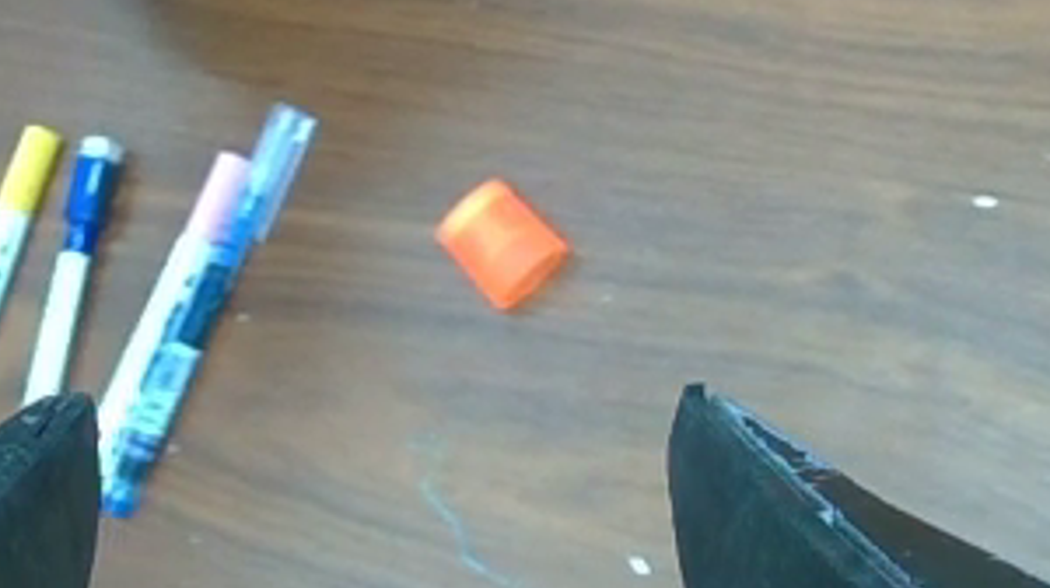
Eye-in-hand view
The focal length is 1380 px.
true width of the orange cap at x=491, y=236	3.5 cm.
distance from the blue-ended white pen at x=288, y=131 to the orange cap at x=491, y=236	8.1 cm.
